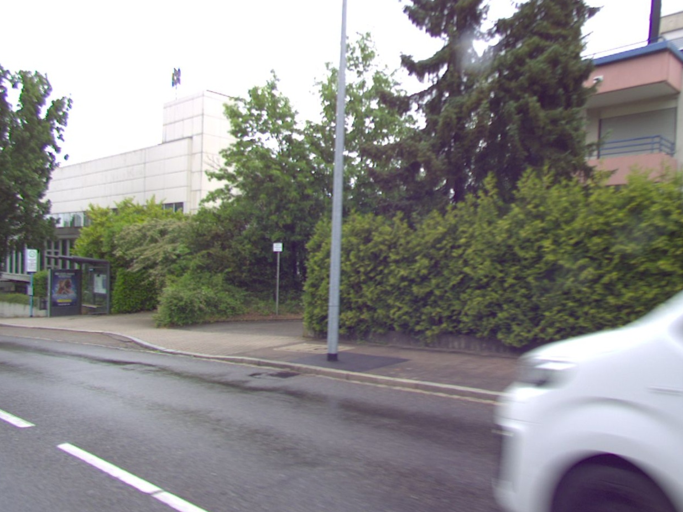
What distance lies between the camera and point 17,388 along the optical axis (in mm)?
8820

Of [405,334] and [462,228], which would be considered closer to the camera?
[462,228]

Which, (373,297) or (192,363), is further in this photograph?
(373,297)

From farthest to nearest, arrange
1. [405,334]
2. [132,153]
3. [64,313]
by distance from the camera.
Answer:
[132,153], [64,313], [405,334]

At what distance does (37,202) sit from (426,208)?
1133 inches

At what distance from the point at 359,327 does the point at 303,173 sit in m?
14.3

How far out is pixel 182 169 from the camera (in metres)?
40.3

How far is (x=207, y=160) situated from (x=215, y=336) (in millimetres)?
25303

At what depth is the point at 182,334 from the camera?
56.3 ft

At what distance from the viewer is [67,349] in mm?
15046

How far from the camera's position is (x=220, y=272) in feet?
70.9

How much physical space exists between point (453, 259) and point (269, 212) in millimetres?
12003

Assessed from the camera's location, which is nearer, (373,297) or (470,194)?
(470,194)

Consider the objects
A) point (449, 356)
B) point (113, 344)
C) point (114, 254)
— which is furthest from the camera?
point (114, 254)

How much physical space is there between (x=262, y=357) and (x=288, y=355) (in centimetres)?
53

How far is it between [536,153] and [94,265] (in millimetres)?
23494

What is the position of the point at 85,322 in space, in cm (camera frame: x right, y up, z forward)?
(-1113, -283, 2530)

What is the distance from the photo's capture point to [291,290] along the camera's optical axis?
2293 cm

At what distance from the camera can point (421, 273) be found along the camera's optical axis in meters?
11.5

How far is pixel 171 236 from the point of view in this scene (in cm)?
2241

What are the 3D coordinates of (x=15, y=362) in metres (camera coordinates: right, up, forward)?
(-6.83, -2.19, 12.27)

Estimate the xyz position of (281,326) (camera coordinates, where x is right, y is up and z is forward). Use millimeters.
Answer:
(-1977, -2295, 18659)

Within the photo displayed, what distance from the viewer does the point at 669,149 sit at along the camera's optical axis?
1605 centimetres
